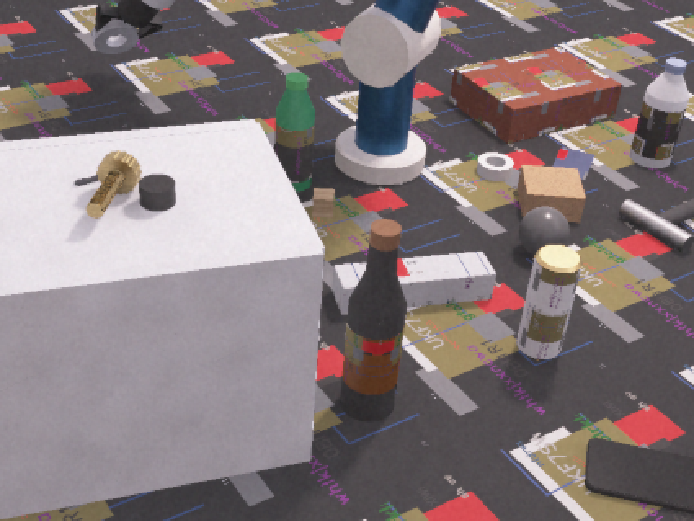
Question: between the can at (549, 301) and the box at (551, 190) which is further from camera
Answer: box

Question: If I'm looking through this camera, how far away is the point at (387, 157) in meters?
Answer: 1.51

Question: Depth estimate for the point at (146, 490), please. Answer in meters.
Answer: 1.00

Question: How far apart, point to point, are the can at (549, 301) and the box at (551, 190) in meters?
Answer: 0.33

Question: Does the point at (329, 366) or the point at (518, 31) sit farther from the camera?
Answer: point at (518, 31)

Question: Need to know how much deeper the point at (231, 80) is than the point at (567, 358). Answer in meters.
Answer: 0.54

